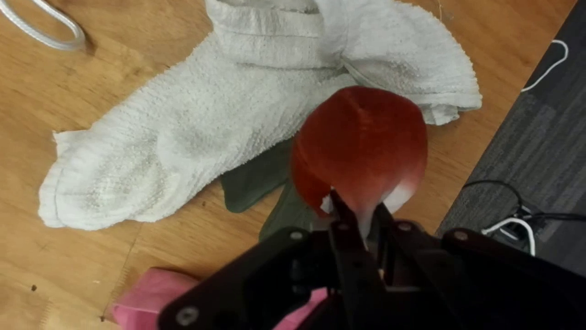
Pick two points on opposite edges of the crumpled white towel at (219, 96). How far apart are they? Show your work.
True size ≈ 29.8 cm
Edge pixels: (56, 152), (440, 22)
Apparent size = sqrt((440 - 56)^2 + (152 - 22)^2) = 405 px
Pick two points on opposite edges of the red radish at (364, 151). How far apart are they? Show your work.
True size ≈ 7.3 cm
Edge pixels: (310, 206), (413, 103)
Apparent size = sqrt((413 - 310)^2 + (206 - 103)^2) = 146 px
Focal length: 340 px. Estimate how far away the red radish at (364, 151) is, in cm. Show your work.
Distance from the camera = focal length * true size / apparent size = 340 * 7.3 / 146 = 17.0 cm
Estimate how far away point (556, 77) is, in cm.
107.5
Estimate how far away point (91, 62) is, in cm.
26.2
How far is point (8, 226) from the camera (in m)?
0.287
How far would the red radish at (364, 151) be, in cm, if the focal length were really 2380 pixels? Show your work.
Distance from the camera = focal length * true size / apparent size = 2380 * 7.3 / 146 = 119.0 cm
